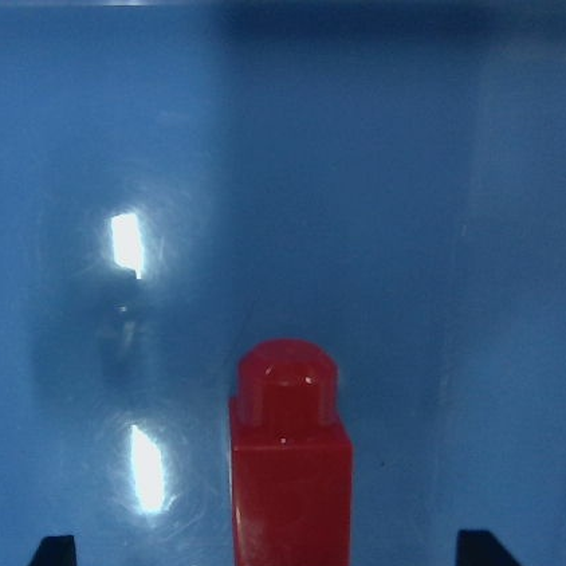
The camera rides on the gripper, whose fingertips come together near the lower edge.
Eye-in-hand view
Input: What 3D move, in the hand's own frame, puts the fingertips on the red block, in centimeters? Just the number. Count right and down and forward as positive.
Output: 0.8, -2.6, 0.0
